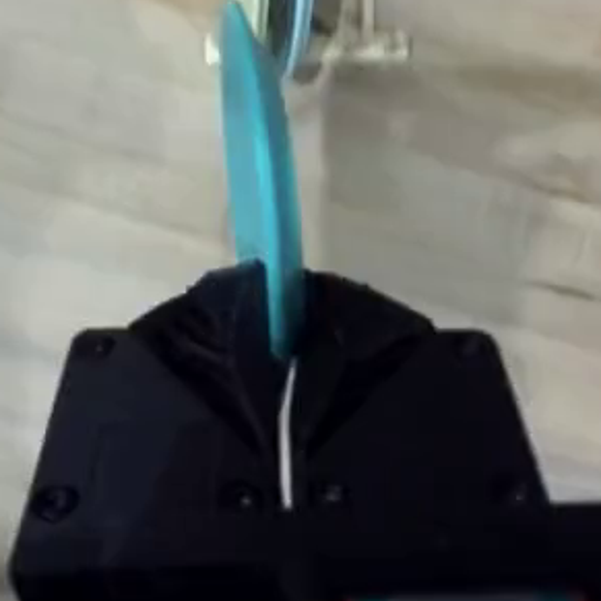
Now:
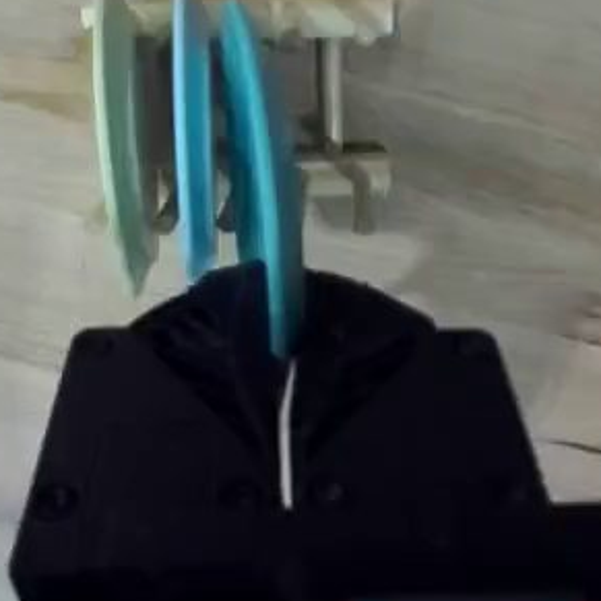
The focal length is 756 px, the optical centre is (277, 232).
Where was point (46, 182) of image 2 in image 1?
[158, 60]
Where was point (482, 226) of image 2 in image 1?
[471, 97]
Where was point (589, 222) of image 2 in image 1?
[545, 95]
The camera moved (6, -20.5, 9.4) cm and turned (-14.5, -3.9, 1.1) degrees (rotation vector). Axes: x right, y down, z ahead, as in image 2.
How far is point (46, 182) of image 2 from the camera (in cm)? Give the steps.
Match in image 1: (158, 60)
Lens distortion: small
Without the rotation = (158, 60) rotated by (14.5, 3.9, -1.1) degrees = (196, -154)
Disparity in y = -154 - 182 = -336 px
Pixels from centre = -154 - 232 = -386 px
Depth = (focal length × move down - pixels from centre × move ahead) / disparity = (756 × (-20.5) - (-386) × 9.4) / (-336) = (-15498 - (-3628.4)) / (-336) = -11869.6 / (-336) = 35.3 cm
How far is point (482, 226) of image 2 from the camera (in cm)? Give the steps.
Match in image 1: (471, 97)
Lens distortion: small
Without the rotation = (471, 97) rotated by (14.5, 3.9, -1.1) degrees = (541, -125)
Disparity in y = -125 - 226 = -351 px
Pixels from centre = -125 - 232 = -357 px
Depth = (focal length × move down - pixels from centre × move ahead) / disparity = (756 × (-20.5) - (-357) × 9.4) / (-351) = (-15498 - (-3355.8)) / (-351) = -12142.2 / (-351) = 34.6 cm
